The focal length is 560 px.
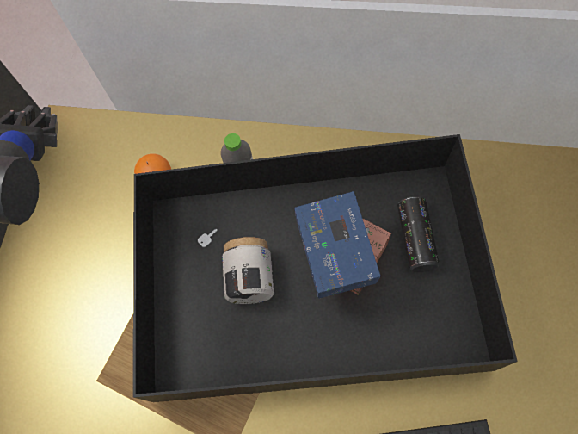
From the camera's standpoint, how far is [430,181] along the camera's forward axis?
1121 mm

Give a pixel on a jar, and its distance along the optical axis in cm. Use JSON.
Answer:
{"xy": [247, 270], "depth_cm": 97.7}

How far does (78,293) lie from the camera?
1.074 meters

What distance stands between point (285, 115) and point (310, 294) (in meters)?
0.666

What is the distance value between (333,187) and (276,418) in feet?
1.478

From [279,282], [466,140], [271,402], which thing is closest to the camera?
[271,402]

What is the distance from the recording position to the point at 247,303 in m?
1.035

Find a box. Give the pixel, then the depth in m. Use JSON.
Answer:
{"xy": [336, 244], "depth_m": 0.918}

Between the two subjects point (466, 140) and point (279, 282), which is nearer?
point (279, 282)

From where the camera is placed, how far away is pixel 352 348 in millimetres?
1007

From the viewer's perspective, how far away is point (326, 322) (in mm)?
1026

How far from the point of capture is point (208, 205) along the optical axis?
1.125 m

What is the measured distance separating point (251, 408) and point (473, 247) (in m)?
0.483

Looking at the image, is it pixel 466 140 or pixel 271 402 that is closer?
pixel 271 402

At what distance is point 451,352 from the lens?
997 millimetres

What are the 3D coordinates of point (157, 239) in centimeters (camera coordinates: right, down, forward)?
(-26.2, 4.5, 110.3)

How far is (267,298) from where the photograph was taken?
1.014 metres

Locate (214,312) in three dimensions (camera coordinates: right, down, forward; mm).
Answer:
(-140, 178, 1043)

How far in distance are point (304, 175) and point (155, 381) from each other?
1.569ft
